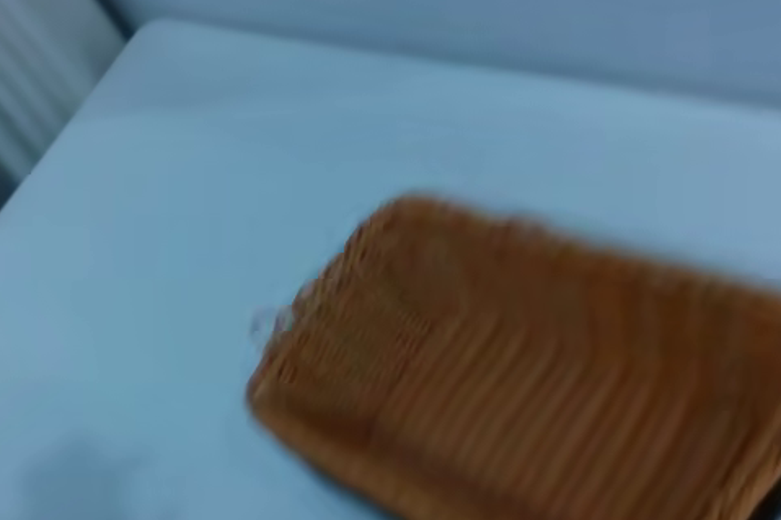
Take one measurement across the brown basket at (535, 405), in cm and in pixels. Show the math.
Physical span: about 31.5 cm
Edges: (336, 255), (772, 512)
Span in pixels = sqrt((772 - 336)^2 + (512 - 255)^2) = 506 px
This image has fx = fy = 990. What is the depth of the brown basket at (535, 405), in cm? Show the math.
Depth = focal length * physical span / span in pixels = 990 * 31.5 / 506 = 61.6 cm
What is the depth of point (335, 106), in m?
0.93
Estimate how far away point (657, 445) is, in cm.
62.7
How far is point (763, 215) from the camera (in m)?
0.70
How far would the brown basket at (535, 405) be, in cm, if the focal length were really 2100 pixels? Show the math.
Depth = focal length * physical span / span in pixels = 2100 * 31.5 / 506 = 130.7 cm
